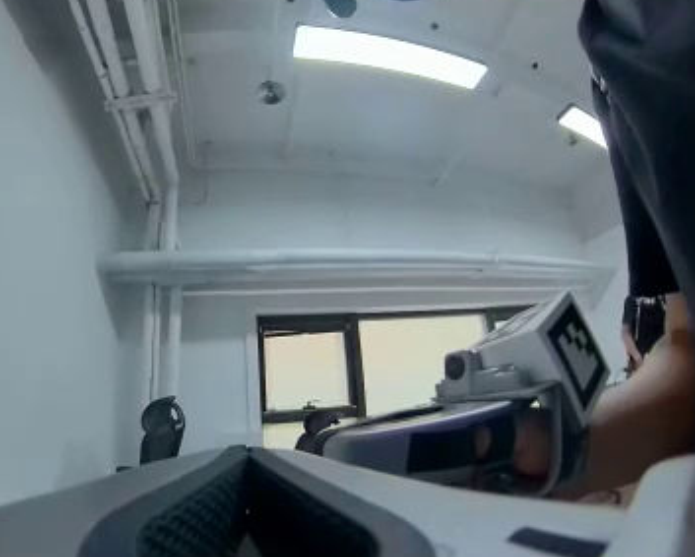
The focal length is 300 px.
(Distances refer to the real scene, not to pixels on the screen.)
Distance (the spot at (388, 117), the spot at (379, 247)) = 48.5 inches
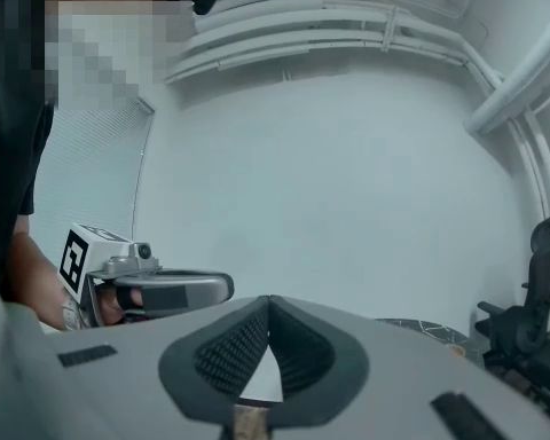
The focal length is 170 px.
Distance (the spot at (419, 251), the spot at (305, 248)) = 31.0 inches
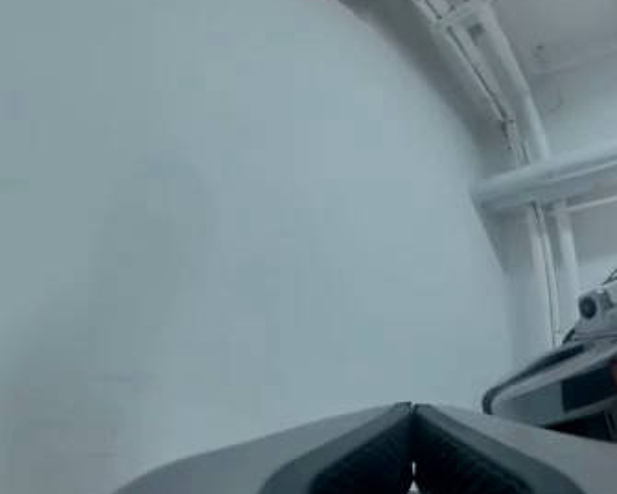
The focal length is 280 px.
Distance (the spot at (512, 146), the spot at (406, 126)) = 43.2 inches
